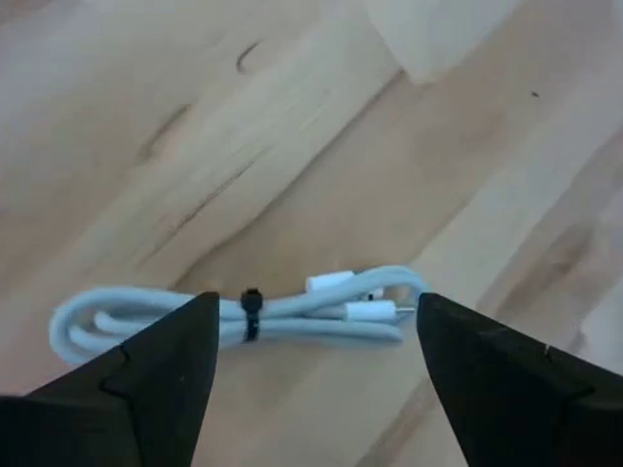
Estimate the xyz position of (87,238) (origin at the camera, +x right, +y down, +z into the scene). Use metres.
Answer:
(-0.066, 0.001, 0.118)

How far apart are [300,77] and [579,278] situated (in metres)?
0.155

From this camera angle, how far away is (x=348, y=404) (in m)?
0.159

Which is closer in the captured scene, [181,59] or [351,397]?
[181,59]

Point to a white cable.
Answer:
(300,327)

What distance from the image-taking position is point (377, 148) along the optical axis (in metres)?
0.150

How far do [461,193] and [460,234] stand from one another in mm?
16

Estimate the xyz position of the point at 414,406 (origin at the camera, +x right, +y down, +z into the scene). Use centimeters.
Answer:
(4.1, 7.0, 17.1)

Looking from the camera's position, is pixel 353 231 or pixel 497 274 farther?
pixel 497 274

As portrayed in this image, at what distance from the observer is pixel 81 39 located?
11.2 centimetres

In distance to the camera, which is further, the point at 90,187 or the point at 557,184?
the point at 557,184

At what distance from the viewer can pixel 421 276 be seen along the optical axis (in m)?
0.164

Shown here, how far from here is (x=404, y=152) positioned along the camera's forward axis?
0.154 metres

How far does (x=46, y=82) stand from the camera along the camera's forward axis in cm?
11.0

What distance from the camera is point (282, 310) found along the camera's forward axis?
0.128 meters

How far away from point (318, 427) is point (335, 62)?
130 millimetres

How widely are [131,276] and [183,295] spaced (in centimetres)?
1.7

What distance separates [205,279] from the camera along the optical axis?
0.133 meters
